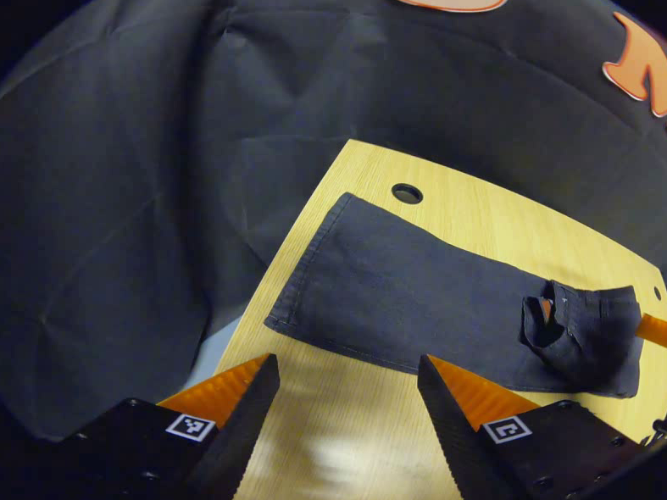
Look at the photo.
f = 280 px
Work out which of the spot at pixel (357, 342) and the spot at pixel (180, 364) is closer to the camera.
a) the spot at pixel (357, 342)
b) the spot at pixel (180, 364)
a
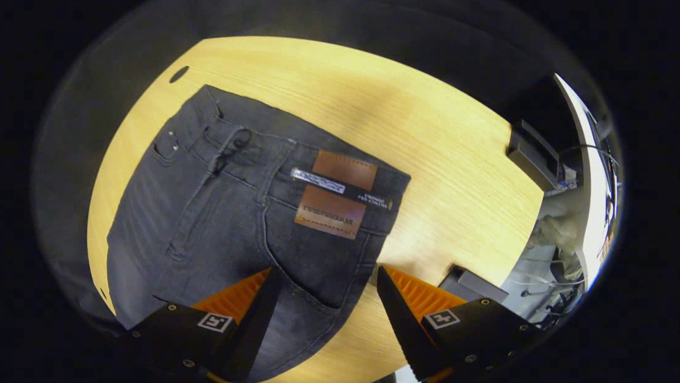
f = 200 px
Work out which of the back pocket at (321, 265) and the spot at pixel (235, 160) is closer to the camera.
a) the back pocket at (321, 265)
b) the spot at pixel (235, 160)
a
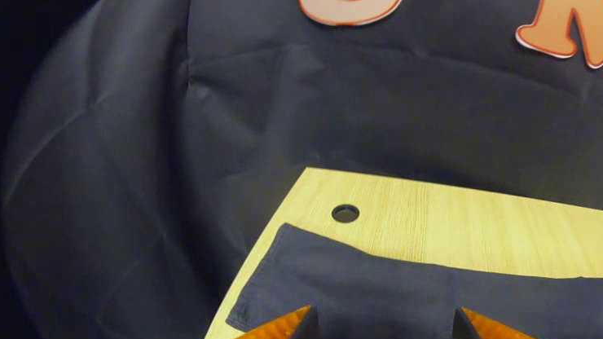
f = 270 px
Work out which of the spot at pixel (415, 63) and the spot at pixel (462, 180) is closer to the camera.
a) the spot at pixel (415, 63)
b) the spot at pixel (462, 180)
a
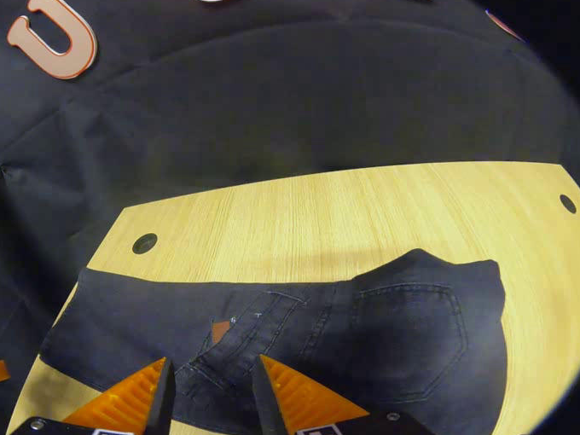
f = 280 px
Work out which of the spot at pixel (113, 172) and the spot at pixel (305, 287) is closer to the camera.
a) the spot at pixel (305, 287)
b) the spot at pixel (113, 172)
a
